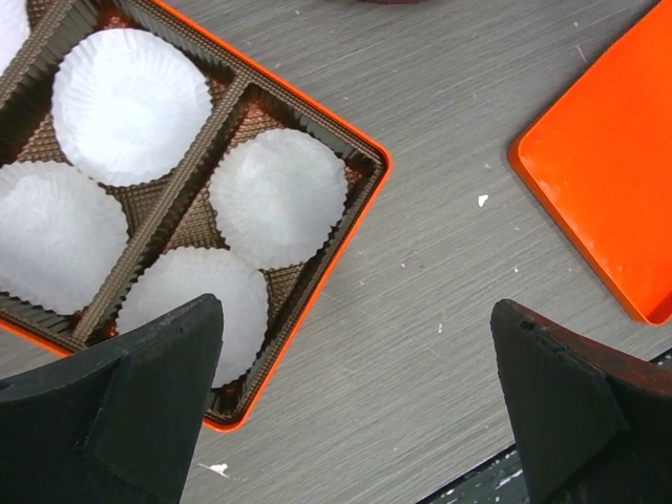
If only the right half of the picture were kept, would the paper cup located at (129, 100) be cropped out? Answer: yes
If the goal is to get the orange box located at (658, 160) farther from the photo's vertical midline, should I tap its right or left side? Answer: left
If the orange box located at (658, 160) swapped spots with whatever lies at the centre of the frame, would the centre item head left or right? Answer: right
